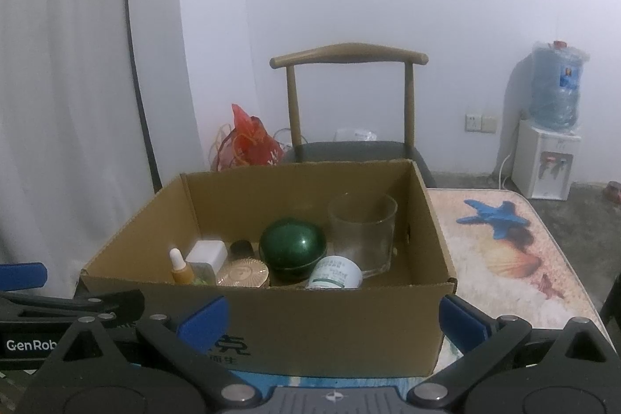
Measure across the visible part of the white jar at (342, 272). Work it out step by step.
True size ≈ 4.9 cm
Edges: (311, 272), (361, 272)
Apparent size = 361 − 311 = 50 px
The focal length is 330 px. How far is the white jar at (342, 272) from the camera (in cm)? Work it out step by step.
Depth = focal length × true size / apparent size = 330 × 4.9 / 50 = 32.3 cm
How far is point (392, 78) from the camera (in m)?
1.53
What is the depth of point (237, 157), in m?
1.23
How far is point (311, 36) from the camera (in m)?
1.48
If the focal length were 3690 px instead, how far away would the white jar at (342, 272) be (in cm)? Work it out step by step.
Depth = focal length × true size / apparent size = 3690 × 4.9 / 50 = 361.6 cm
